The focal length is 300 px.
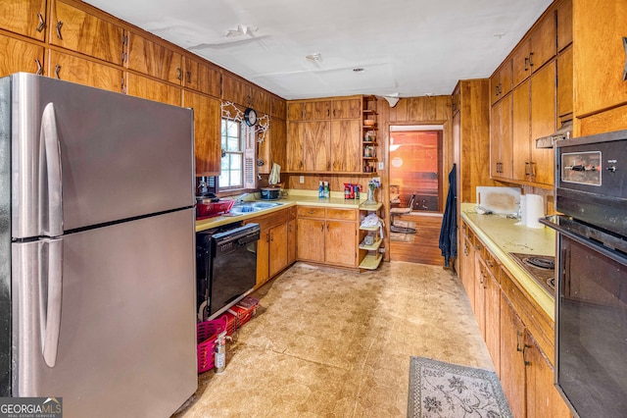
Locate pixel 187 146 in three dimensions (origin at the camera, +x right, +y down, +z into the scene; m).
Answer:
(-0.72, -0.36, 1.75)

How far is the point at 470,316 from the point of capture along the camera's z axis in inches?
117

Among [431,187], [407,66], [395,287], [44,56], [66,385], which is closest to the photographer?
[66,385]

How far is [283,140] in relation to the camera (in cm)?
484

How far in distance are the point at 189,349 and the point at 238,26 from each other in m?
2.29

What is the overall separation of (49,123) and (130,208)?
455 millimetres

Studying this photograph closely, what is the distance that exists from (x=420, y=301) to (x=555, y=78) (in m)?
2.33

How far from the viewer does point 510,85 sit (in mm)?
2752

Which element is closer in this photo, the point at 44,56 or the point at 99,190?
the point at 99,190

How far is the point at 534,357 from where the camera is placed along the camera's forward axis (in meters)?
1.31

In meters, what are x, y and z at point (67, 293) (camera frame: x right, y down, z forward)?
(-0.93, 0.32, 1.15)

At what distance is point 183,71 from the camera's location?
9.16 ft

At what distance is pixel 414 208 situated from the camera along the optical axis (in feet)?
29.1

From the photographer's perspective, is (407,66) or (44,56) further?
(407,66)

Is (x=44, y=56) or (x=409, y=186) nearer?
(x=44, y=56)

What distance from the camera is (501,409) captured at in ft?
5.84

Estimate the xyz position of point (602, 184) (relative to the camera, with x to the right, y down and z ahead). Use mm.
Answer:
(647, -54, 679)

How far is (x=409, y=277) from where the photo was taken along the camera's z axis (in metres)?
4.08

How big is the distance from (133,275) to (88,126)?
68cm

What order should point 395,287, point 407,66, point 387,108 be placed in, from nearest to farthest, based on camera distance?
point 407,66 → point 395,287 → point 387,108

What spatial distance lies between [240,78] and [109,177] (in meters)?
2.78

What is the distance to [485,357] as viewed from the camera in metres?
2.29

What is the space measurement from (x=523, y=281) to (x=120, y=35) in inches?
118
